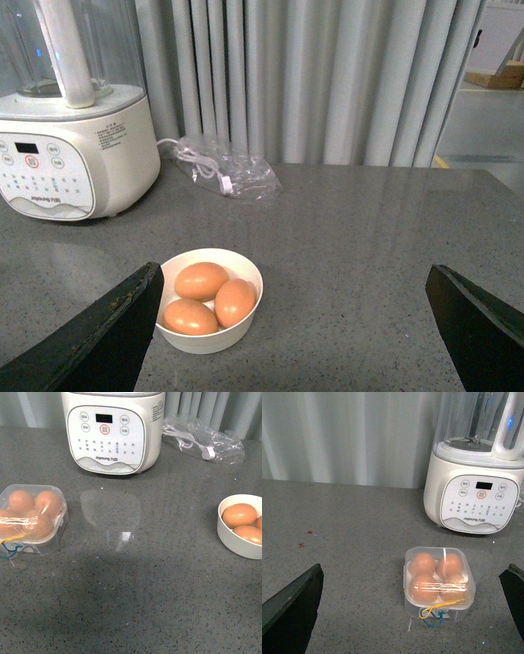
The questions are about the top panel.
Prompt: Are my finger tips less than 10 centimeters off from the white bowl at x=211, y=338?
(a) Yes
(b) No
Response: (b) No

